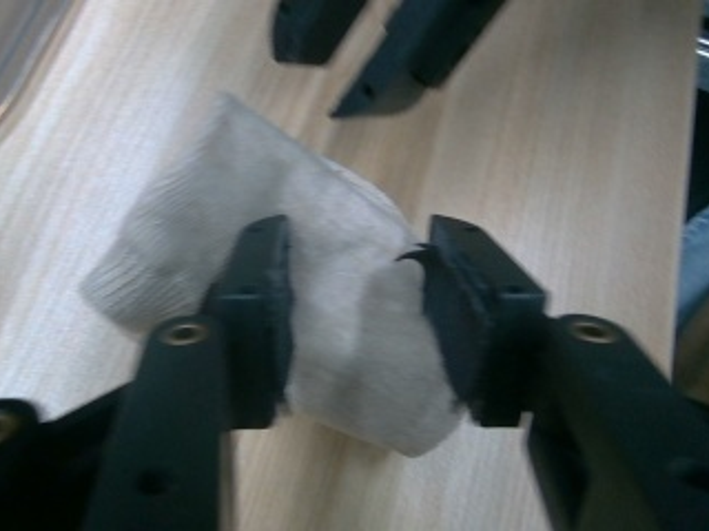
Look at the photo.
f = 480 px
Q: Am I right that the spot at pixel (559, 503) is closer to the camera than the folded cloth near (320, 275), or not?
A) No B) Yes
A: B) Yes
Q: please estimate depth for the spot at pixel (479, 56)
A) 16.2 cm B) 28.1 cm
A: A) 16.2 cm
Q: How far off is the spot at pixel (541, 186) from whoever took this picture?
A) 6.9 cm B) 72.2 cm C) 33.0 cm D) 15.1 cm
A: D) 15.1 cm
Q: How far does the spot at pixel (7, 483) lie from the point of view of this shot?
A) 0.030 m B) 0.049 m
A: B) 0.049 m
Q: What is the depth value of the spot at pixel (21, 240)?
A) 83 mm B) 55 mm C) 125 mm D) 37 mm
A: C) 125 mm
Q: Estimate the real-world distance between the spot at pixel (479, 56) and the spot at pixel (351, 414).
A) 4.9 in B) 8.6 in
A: A) 4.9 in
